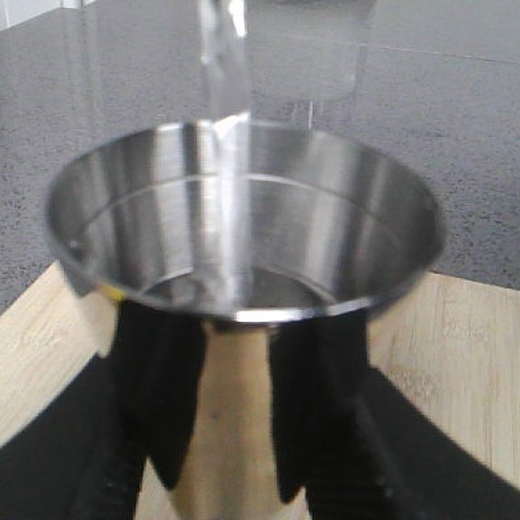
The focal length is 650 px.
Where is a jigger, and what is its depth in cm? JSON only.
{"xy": [232, 396], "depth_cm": 6.4}
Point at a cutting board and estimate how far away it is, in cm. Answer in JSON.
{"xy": [518, 373], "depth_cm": 28.9}
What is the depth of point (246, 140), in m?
0.095
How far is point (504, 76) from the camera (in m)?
0.690
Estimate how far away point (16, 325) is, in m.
0.307
